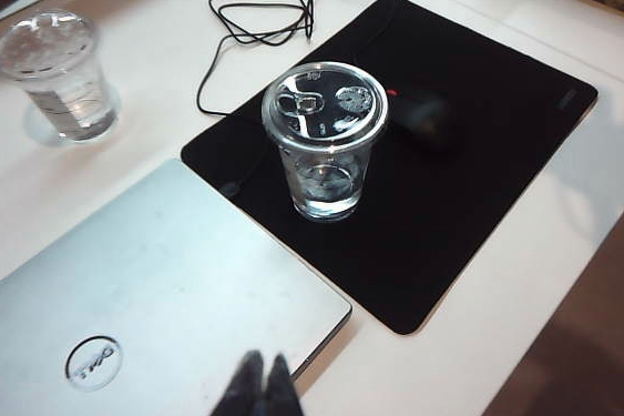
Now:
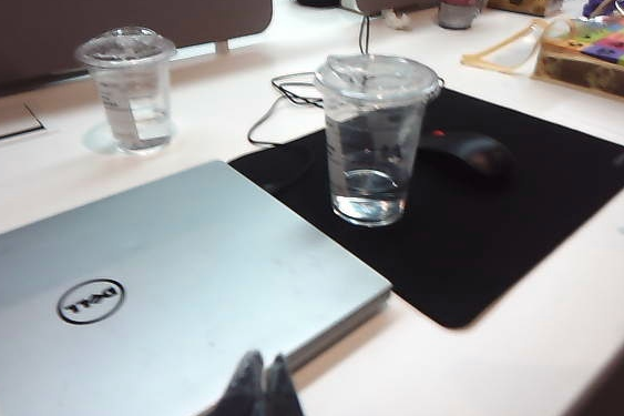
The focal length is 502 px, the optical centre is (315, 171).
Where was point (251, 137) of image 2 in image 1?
[200, 103]
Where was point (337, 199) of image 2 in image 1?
[297, 201]
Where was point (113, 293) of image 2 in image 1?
[111, 351]
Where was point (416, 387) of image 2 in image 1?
[376, 401]
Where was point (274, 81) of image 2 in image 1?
[212, 2]
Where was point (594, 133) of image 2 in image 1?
[546, 59]
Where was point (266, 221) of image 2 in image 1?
[233, 241]
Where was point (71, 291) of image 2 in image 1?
[72, 354]
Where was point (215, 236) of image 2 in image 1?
[189, 268]
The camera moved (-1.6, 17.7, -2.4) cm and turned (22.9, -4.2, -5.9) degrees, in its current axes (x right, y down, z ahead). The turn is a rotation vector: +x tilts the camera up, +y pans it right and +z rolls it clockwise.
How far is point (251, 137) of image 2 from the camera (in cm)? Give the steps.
In image 1: (200, 103)
Lens distortion: small
Corrected for the turn = (200, 103) rotated by (-22.9, 4.2, 5.9) degrees = (234, 297)
Disparity in y = 297 − 137 = 160 px
Pixels from centre = 297 − 171 = 126 px
Depth = (focal length × move down − pixels from centre × move ahead) ÷ disparity = (502 × 17.7 − 126 × (-2.4)) ÷ 160 = (8885.4 − (-302.4)) ÷ 160 = 9187.8 ÷ 160 = 57.4 cm
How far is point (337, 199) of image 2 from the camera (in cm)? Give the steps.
In image 1: (297, 201)
Lens distortion: small
Corrected for the turn = (297, 201) rotated by (-22.9, 4.2, 5.9) degrees = (320, 419)
Disparity in y = 419 − 199 = 220 px
Pixels from centre = 419 − 171 = 248 px
Depth = (focal length × move down − pixels from centre × move ahead) ÷ disparity = (502 × 17.7 − 248 × (-2.4)) ÷ 220 = (8885.4 − (-595.2)) ÷ 220 = 9480.6 ÷ 220 = 43.1 cm
